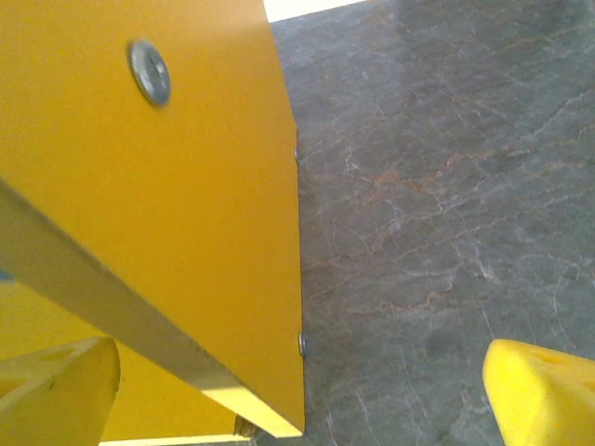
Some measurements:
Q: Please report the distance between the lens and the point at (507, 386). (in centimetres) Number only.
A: 8.5
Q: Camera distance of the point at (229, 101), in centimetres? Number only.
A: 10.9
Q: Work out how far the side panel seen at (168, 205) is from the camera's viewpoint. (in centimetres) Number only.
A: 6.4
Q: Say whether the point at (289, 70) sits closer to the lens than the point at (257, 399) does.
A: No
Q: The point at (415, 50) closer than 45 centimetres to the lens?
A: Yes
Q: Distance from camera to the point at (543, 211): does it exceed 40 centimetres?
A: No
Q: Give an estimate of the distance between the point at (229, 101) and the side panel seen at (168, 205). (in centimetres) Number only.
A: 5.6
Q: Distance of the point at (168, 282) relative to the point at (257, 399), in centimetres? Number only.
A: 5.4
